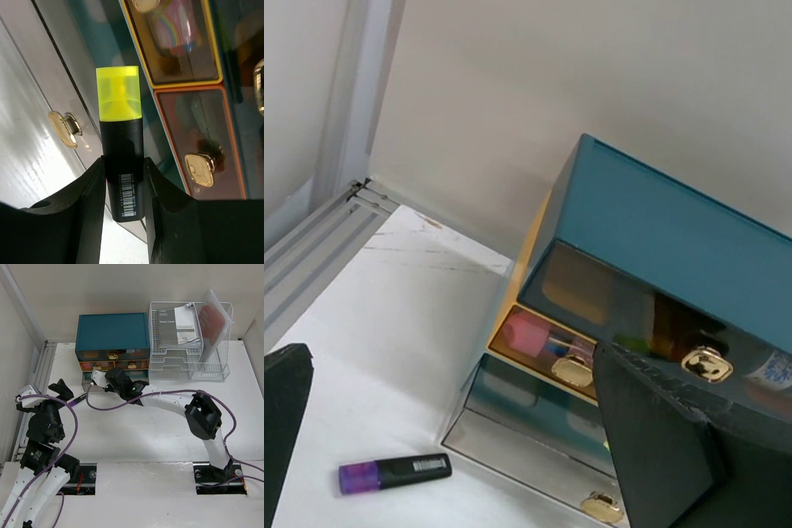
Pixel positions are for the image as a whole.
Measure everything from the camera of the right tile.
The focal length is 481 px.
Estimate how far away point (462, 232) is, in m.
0.765
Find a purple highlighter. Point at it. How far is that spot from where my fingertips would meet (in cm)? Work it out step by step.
Where the fingertips would meet: pixel (448, 353), depth: about 14.9 cm
Purple highlighter: pixel (393, 470), depth: about 43.1 cm
Forward = object depth - fingertip depth = 43.1 - 14.9 = 28.2 cm
Right of the fingertips: about -6.1 cm
Down from the fingertips: about 13.7 cm
Total distance = sqrt(forward^2 + right^2 + down^2) = sqrt(28.2^2 + (-6.1)^2 + 13.7^2) = 31.9 cm
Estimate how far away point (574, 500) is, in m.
0.490
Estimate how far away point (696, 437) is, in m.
0.080
